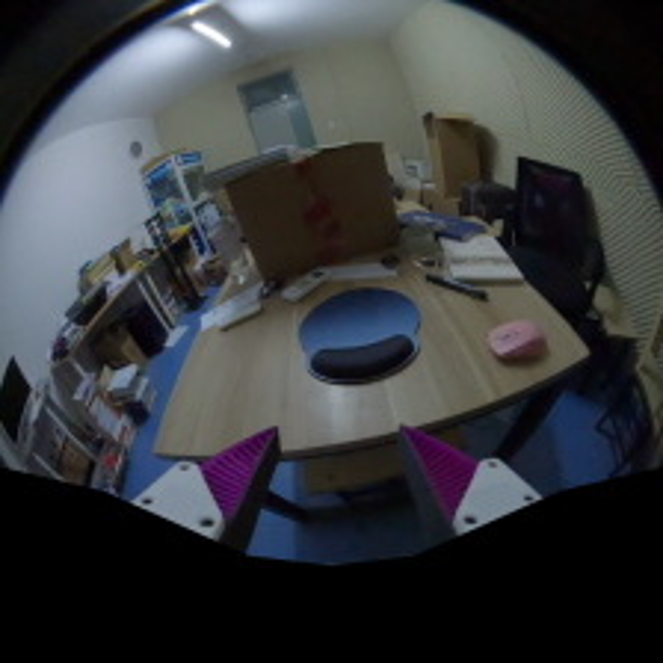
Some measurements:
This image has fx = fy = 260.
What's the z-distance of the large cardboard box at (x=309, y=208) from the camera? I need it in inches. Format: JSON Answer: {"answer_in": 23.8}
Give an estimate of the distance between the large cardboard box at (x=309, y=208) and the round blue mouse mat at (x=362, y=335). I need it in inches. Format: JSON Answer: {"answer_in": 14.5}
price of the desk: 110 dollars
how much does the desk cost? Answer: 110 dollars
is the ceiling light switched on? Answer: yes, the ceiling light is on.
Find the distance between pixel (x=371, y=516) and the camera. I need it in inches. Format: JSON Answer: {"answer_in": 28.6}
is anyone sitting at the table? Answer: no, there's nobody at the table.
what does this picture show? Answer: a cluttered office seen through a fisheye camera, with a gripper in front of a wooden desk holding a mouse mat, a pink mouse, a cardboard box and papers.
